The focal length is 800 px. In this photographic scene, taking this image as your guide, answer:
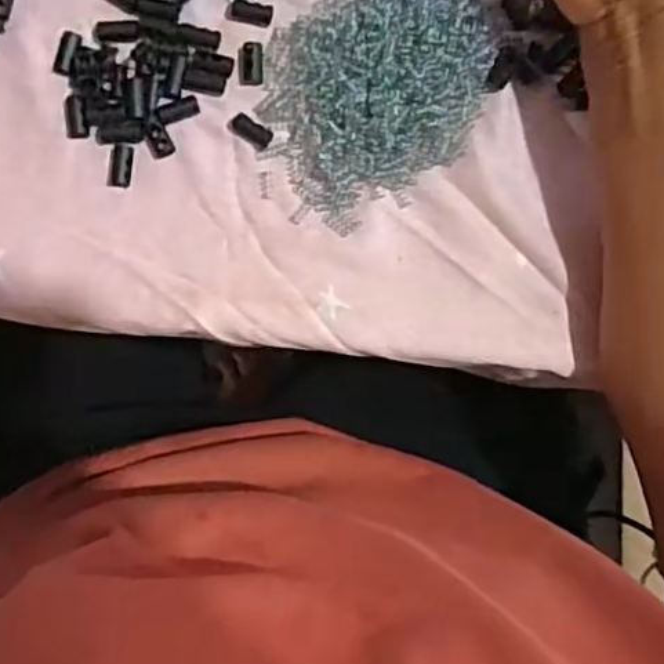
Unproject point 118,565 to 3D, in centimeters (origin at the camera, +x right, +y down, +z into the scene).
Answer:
(-8.2, 9.0, 31.4)

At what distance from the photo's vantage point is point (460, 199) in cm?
36.8

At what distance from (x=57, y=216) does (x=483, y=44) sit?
0.690 ft

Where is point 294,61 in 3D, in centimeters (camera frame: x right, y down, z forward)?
(-1.7, -12.5, 36.3)

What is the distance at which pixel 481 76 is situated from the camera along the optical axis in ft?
1.178

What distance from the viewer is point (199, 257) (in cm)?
37.1

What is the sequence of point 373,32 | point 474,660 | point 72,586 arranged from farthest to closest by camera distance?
point 373,32, point 72,586, point 474,660

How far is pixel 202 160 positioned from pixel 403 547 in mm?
195

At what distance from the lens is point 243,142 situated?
0.369m

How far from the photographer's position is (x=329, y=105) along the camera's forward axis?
0.359m

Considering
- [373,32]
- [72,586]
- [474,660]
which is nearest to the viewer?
[474,660]

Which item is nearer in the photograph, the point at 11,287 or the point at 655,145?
the point at 655,145

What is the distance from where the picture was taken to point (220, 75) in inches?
14.50

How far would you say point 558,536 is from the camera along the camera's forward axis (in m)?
0.330

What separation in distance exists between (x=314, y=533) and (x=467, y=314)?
0.122 metres

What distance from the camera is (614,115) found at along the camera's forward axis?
12.64 inches

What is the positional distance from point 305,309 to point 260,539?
0.344ft

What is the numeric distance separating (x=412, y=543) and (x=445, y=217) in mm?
148

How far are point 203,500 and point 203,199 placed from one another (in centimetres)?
13.8

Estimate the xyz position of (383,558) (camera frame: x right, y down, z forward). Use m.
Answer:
(0.020, 0.088, 0.314)

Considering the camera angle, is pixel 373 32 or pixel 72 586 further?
pixel 373 32

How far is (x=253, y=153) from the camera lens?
0.370m

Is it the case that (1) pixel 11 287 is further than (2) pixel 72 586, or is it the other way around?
(1) pixel 11 287
